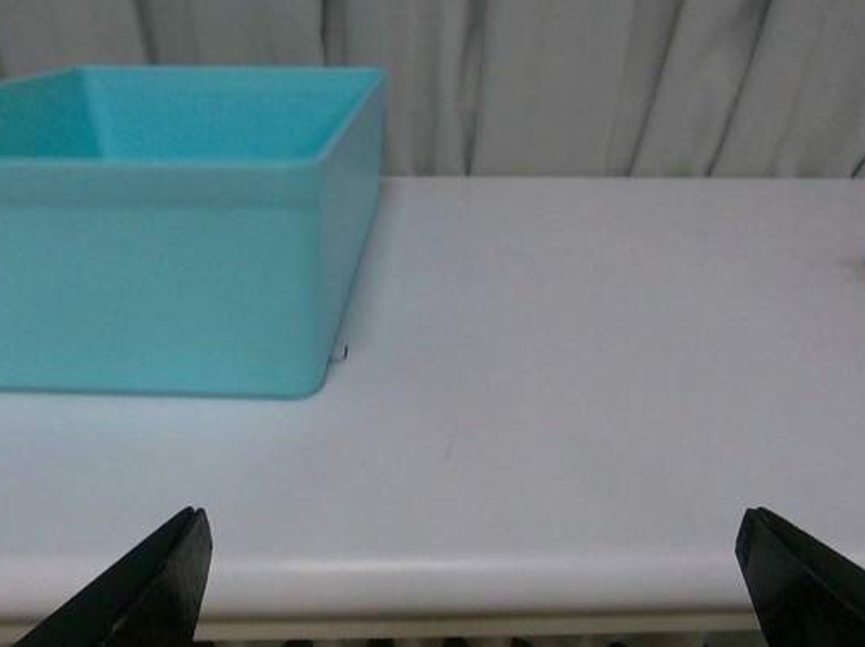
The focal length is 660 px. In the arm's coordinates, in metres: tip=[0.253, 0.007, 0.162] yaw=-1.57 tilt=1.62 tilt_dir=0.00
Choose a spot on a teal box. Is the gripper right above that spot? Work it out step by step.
Teal box: pixel (127, 267)
Going straight down, the gripper lands: below the picture
Gap right in the picture: about -0.127 m
Gap up in the picture: about 0.193 m
Picture right, in the arm's axes = (cos(yaw), sin(yaw)) = (cos(-1.57), sin(-1.57)) = (0.001, -1.000)
Picture up, in the arm's axes = (-sin(yaw), cos(yaw)) = (1.000, 0.001)
Move = gap right * picture right + gap up * picture up = -0.127 * (0.001, -1.000) + 0.193 * (1.000, 0.001) = (0.193, 0.127) m
Target = tip + move = (0.253, 0.007) + (0.193, 0.127) = (0.446, 0.134) m
Length of the move = sqrt(0.193^2 + 0.127^2) = 0.231 m
Lined up (within 0.02 m)? 0.231 >= 0.02, so no
